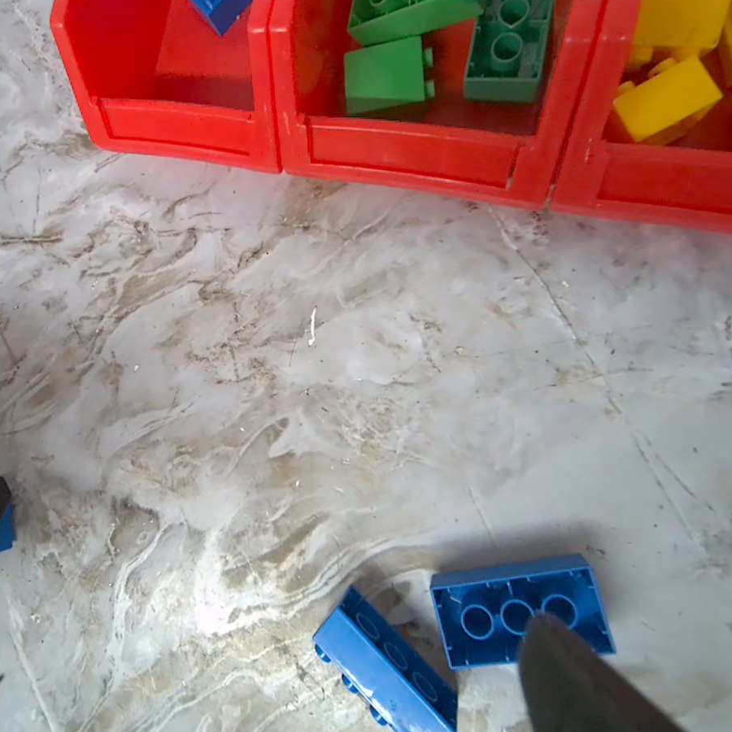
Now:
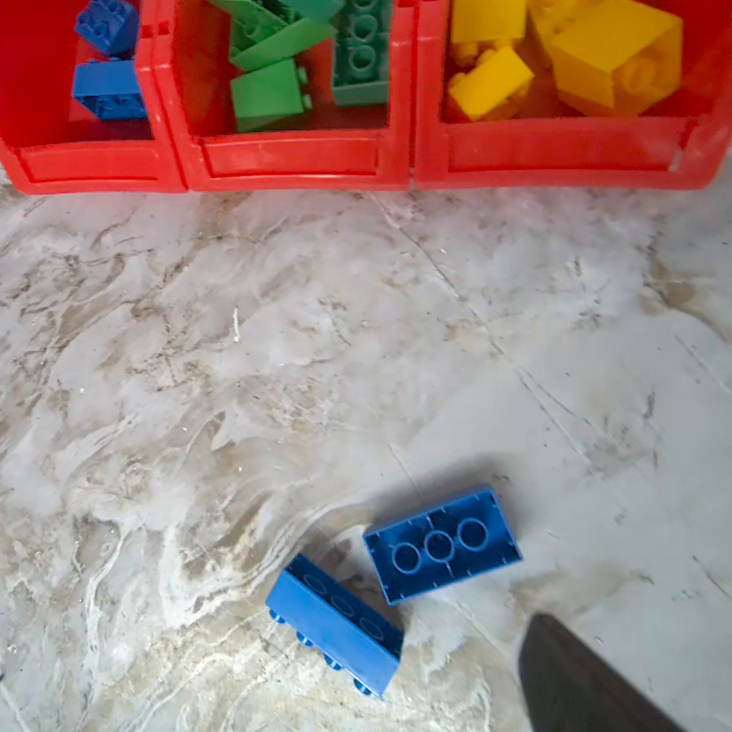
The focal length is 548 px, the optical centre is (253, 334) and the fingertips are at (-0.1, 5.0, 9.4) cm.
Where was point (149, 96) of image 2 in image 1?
[258, 61]
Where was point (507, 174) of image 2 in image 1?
[667, 210]
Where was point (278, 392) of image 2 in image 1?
[350, 408]
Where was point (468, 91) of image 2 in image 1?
[635, 105]
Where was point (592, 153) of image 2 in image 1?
out of view
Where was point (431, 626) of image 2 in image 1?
[489, 694]
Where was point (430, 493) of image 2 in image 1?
[510, 551]
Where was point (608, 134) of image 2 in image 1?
out of view
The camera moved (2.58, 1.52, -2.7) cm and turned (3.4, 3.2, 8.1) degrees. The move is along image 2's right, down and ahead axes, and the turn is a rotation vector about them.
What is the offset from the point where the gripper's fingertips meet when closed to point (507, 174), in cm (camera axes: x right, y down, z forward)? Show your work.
Match in image 1: (667, 210)
Lens distortion: small
With the camera's turn undone = (667, 210) rotated by (-3.4, -3.2, -8.1) degrees = (598, 196)
Parallax in x = 598 − 507 = 91 px
Pixels from centre = 598 − 253 = 345 px
Depth = (focal length × move right − pixels from centre × move ahead) / parallax = (548 × 2.58 − 345 × (-2.7)) / 91 = (1413.84 − (-931.5)) / 91 = 2345.34 / 91 = 25.8 cm
Right of the camera ≈ 11.9 cm
Down from the camera ≈ -7.1 cm
Offset = (right, down, depth) − fingertips = (11.9, -7.1, 25.8) − (-0.1, 5.0, 9.4) = (12.0, -12.1, 16.4) cm
Between the fingers? no
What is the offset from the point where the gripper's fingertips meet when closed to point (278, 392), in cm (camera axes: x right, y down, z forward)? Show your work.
Match in image 1: (350, 408)
Lens distortion: small
With the camera's turn undone = (350, 408) rotated by (-3.4, -3.2, -8.1) degrees = (331, 428)
Parallax in x = 331 − 278 = 53 px
Pixels from centre = 331 − 253 = 78 px
Depth = (focal length × move right − pixels from centre × move ahead) / parallax = (548 × 2.58 − 78 × (-2.7)) / 53 = (1413.84 − (-210.6)) / 53 = 1624.44 / 53 = 30.6 cm
Right of the camera ≈ 1.4 cm
Down from the camera ≈ 3.0 cm
Offset = (right, down, depth) − fingertips = (1.4, 3.0, 30.6) − (-0.1, 5.0, 9.4) = (1.5, -2.0, 21.2) cm
Between the fingers? no
